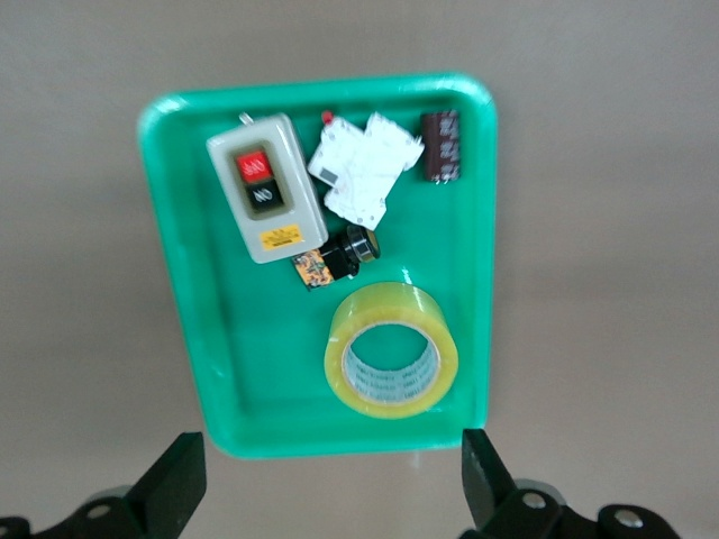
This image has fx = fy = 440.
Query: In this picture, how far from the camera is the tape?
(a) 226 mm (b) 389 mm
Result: b
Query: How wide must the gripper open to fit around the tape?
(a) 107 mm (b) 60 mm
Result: a
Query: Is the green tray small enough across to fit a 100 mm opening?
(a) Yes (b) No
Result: b
